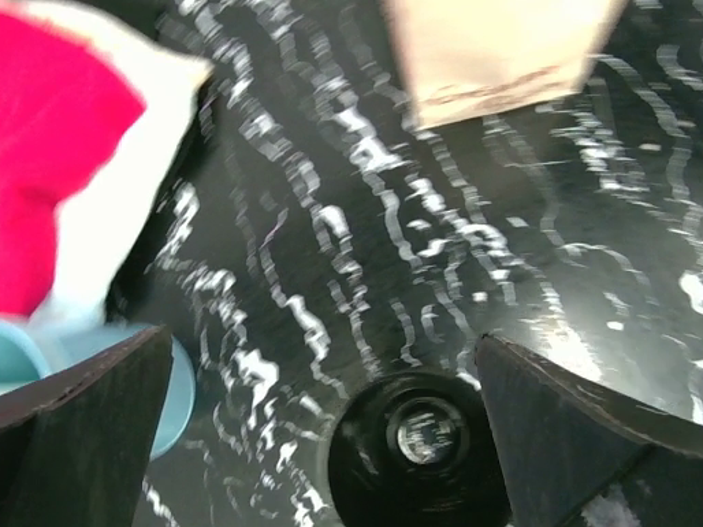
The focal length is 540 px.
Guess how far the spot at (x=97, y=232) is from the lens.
40.5 cm or so.

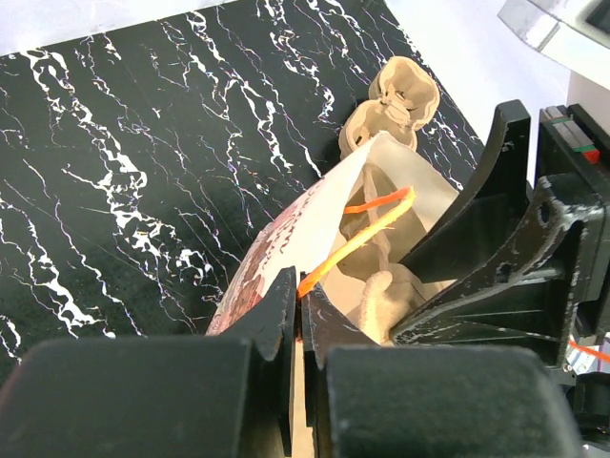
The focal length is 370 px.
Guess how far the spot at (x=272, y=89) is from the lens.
56.3 cm or so.

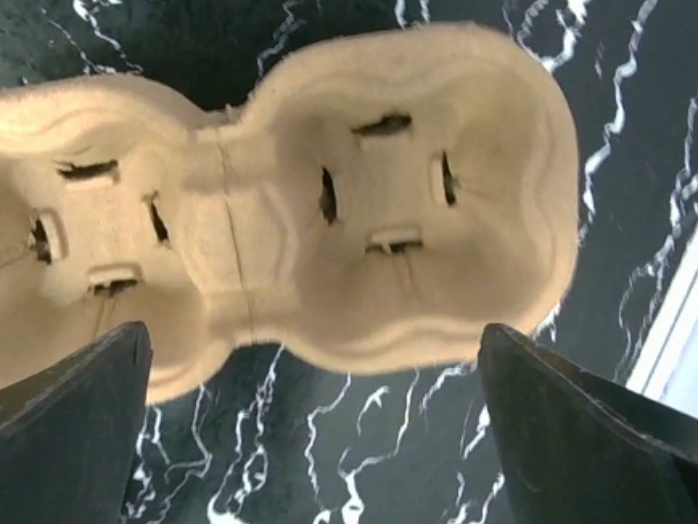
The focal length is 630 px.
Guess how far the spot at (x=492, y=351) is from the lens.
13.8 cm or so.

